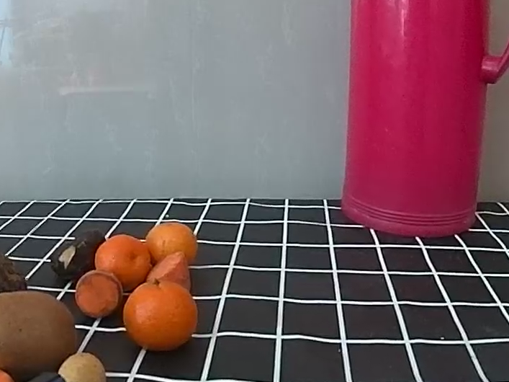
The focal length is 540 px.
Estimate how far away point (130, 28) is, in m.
0.52
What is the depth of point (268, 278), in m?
0.39
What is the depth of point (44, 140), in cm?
57.3
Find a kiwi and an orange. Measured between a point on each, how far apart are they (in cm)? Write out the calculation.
Kiwi: at (21, 334), depth: about 25.5 cm
Orange: at (158, 311), depth: about 29.3 cm
Difference across the image: about 6.6 cm
Depth difference = 29.3 - 25.5 = 3.8 cm
Straight-line distance = sqrt(difference across the image^2 + depth difference^2) = sqrt(6.6^2 + 3.8^2) = 7.6 cm
